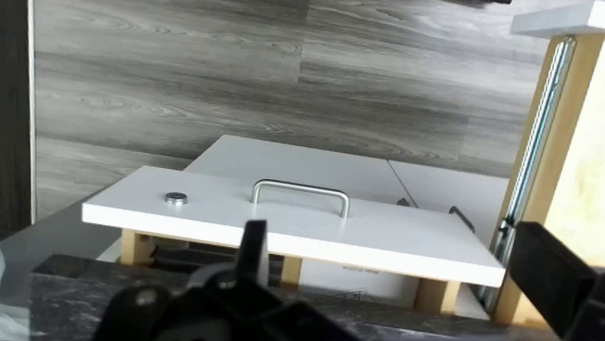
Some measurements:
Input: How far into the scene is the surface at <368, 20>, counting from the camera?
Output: ~117.0 centimetres
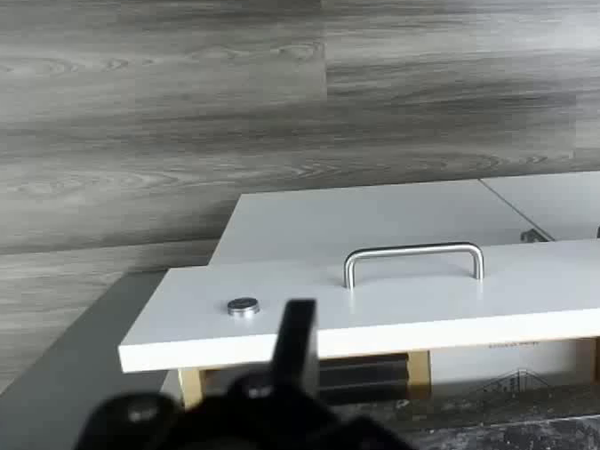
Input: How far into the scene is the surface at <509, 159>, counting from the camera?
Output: ~123.6 centimetres
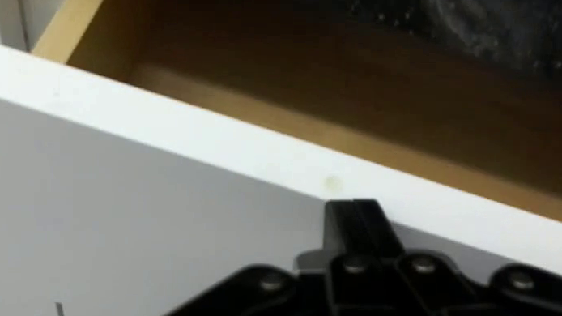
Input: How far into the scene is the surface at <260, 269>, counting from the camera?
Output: ~12.1 centimetres
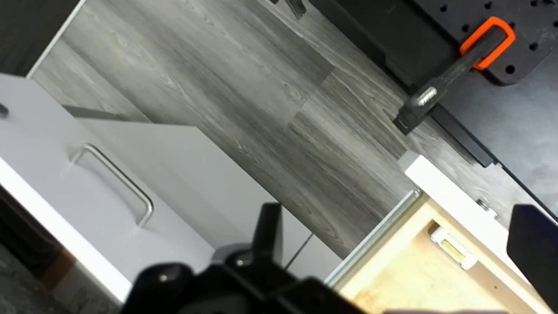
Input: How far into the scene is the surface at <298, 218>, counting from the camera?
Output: ~119.3 centimetres
